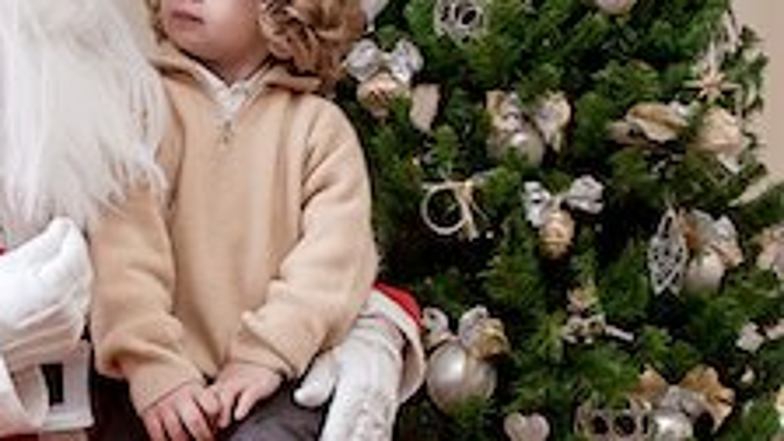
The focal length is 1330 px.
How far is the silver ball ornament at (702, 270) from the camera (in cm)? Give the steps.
Edges: (705, 249), (705, 293)
Actual span ~ 5.8 cm
Span in the image = 293 - 249 = 44 px
Depth = focal length * actual span / span in the image = 1330 * 5.8 / 44 = 175.3 cm
